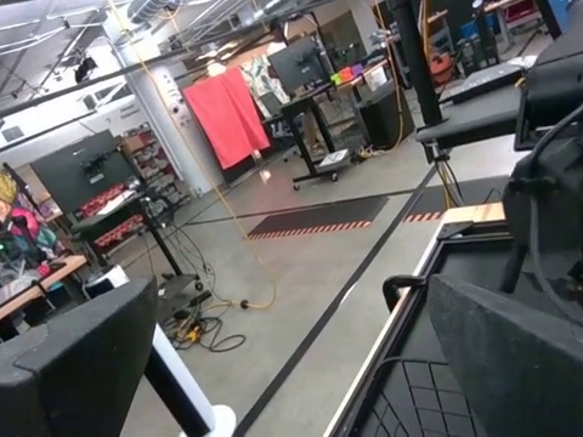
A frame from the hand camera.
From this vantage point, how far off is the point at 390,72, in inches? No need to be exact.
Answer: Roughly 197 in from the viewpoint.
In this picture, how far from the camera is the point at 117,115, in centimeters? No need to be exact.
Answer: Depth: 537 cm.
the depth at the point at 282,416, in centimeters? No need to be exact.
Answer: 178 cm, roughly.
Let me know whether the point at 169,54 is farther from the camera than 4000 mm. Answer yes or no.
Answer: yes
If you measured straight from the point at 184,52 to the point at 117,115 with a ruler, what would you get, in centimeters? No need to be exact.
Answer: That's roughly 131 cm.
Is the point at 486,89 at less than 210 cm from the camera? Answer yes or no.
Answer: yes
